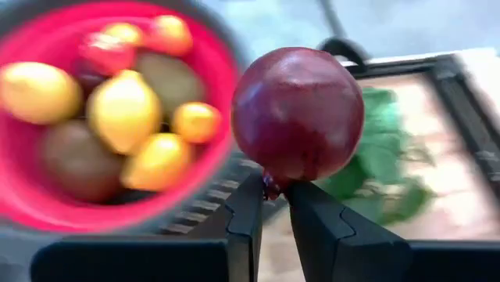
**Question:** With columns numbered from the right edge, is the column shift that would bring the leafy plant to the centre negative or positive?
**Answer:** positive

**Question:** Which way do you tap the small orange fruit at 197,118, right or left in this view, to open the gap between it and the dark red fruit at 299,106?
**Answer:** left

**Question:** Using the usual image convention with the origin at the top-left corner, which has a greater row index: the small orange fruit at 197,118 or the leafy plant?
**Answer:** the leafy plant

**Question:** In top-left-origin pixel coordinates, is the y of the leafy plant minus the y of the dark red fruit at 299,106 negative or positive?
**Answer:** positive

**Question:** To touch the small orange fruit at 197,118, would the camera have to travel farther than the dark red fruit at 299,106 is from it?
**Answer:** yes

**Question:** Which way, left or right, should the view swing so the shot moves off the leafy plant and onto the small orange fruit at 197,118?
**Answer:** left

